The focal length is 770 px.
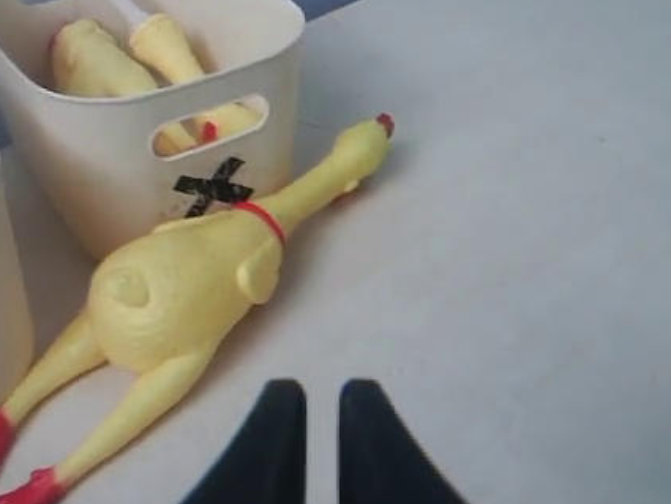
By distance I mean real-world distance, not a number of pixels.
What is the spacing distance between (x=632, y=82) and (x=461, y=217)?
0.841 feet

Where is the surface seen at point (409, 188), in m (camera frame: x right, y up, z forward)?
(0.056, 0.048, 0.586)

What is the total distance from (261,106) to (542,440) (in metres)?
0.259

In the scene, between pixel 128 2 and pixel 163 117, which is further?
pixel 128 2

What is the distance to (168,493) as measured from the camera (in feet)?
1.324

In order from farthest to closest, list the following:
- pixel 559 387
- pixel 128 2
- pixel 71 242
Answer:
pixel 128 2
pixel 71 242
pixel 559 387

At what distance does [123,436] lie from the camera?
1.334 feet

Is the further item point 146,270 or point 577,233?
point 577,233

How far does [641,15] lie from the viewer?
803 mm

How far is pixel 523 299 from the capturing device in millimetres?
507

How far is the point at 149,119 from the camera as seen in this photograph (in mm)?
416

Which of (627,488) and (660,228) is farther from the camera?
(660,228)

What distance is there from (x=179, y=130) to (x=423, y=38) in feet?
1.109

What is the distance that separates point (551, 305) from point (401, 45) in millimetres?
342

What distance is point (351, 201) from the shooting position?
57.4cm

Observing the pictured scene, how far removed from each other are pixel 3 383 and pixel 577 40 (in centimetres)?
60.2

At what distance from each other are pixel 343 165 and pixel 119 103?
173 millimetres

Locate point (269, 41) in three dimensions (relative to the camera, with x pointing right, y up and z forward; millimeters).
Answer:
(-45, 144, 527)

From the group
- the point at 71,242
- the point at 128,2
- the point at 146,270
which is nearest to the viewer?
the point at 146,270

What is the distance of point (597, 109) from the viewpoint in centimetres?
67.2

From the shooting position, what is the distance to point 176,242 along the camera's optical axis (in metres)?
0.416

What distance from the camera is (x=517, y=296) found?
50.9 cm

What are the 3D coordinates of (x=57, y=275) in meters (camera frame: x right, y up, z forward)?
(-0.184, -0.016, 0.512)
